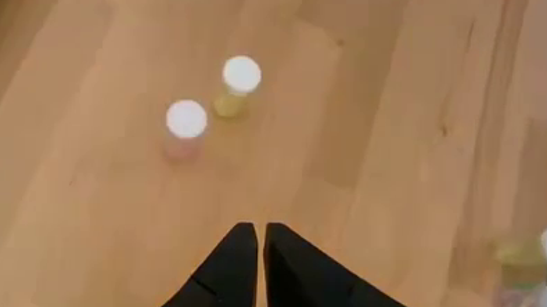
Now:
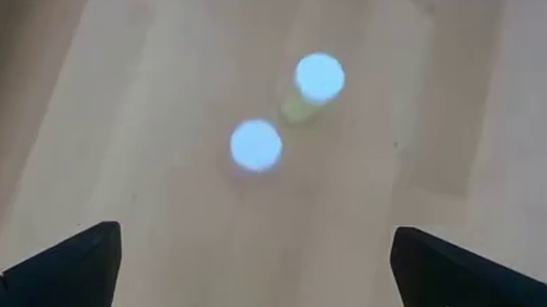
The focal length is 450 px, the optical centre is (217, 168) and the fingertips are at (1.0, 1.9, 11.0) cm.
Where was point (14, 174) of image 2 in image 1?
out of view
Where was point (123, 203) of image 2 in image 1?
[70, 168]
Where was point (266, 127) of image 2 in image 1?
[197, 107]
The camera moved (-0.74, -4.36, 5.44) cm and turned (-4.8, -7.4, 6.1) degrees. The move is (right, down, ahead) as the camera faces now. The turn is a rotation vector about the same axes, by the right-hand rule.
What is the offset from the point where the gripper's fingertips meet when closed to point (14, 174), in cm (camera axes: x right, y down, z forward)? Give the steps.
Match in image 1: out of view, so can't triangulate
Depth ~ 29.0 cm
Right of the camera = (x - centre x) * depth / focal length = (14 - 217) * 29.0 / 450 = -13.1 cm
Down from the camera = (y - centre y) * depth / focal length = (174 - 168) * 29.0 / 450 = 0.4 cm
From the fingertips = (right, down, depth) - fingertips = (-13.1, 0.4, 29.0) - (1.0, 1.9, 11.0) = (-14.1, -1.5, 18.0) cm
If I closed now, would that point be between the fingertips? no
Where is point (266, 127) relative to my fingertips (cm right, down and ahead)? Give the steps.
Match in image 1: (197, 107)
Lens distortion: small
With the camera's turn undone = (197, 107) rotated by (4.8, 7.4, -6.1) degrees = (247, 67)
Shift in y = 67 - 127 = -60 px
Pixels from centre = 67 - 168 = -101 px
Depth = (focal length * move down - pixels from centre * move ahead) / shift = (450 * (-4.36) - (-101) * 5.44) / (-60) = (-1962 - (-549.44)) / (-60) = -1412.56 / (-60) = 23.5 cm
Right of the camera = (x - centre x) * depth / focal length = (266 - 217) * 23.5 / 450 = 2.6 cm
Down from the camera = (y - centre y) * depth / focal length = (127 - 168) * 23.5 / 450 = -2.1 cm
From the fingertips = (right, down, depth) - fingertips = (2.6, -2.1, 23.5) - (1.0, 1.9, 11.0) = (1.6, -4.0, 12.5) cm
If I closed now, would that point be between the fingertips? no
